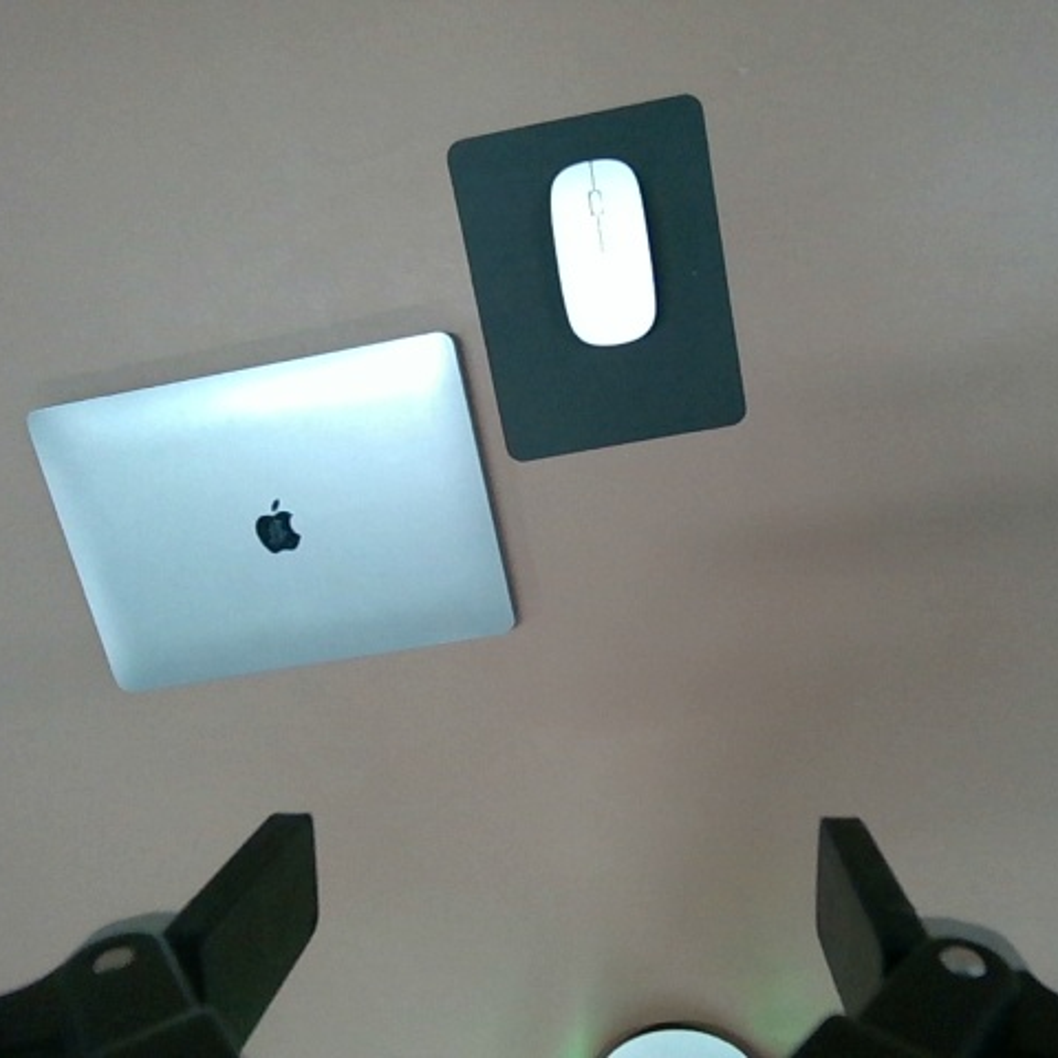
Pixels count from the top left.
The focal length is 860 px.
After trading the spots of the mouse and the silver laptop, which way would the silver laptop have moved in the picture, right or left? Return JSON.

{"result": "right"}

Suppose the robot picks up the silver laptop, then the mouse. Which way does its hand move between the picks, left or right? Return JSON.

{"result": "right"}

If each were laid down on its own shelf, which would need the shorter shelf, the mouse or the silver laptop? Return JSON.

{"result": "the mouse"}

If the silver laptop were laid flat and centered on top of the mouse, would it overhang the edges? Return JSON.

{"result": "yes"}

